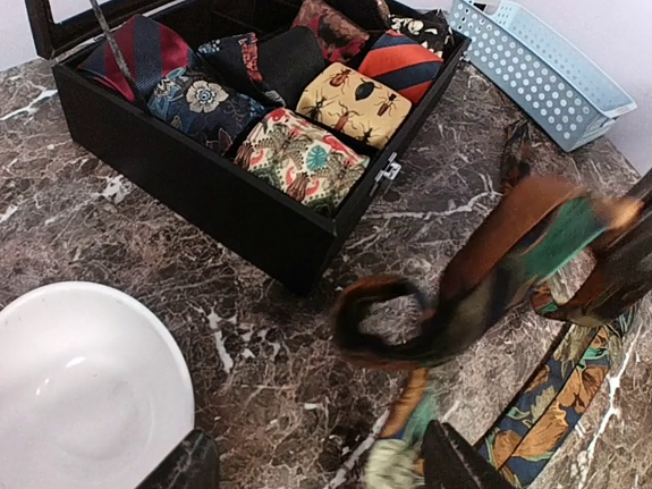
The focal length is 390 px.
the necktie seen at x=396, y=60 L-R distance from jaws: 2.7 inches right.
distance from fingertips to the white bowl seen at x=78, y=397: 6.1 inches.
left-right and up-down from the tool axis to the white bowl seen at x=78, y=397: 5.1 inches left, 2.4 inches down.
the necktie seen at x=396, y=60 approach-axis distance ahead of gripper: 11.2 inches.
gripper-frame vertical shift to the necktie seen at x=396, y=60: 4.1 inches up.
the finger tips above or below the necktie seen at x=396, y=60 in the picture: Below.
